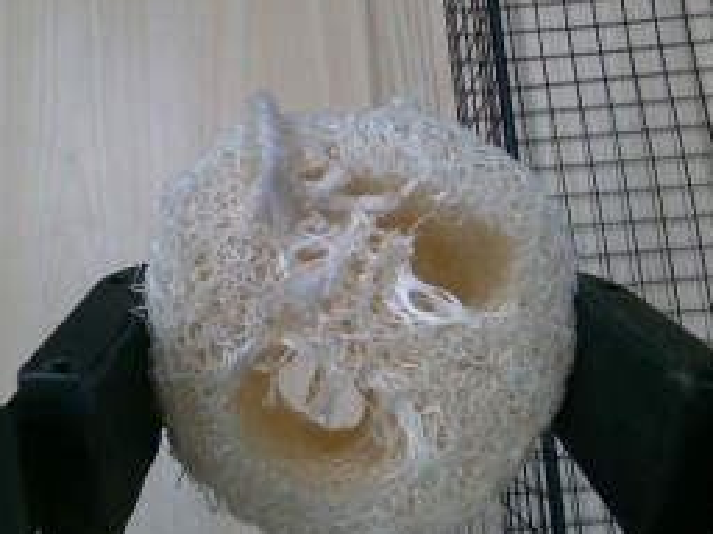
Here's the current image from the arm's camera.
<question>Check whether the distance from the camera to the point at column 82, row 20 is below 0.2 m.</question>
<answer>no</answer>
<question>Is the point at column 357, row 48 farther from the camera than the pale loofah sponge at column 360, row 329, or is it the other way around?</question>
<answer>point at column 357, row 48</answer>
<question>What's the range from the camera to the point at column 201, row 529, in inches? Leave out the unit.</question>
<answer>9.5</answer>
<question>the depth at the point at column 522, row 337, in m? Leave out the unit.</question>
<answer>0.081</answer>
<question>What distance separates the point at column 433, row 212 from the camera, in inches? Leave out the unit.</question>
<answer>3.2</answer>
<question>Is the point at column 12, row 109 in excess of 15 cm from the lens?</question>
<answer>yes</answer>
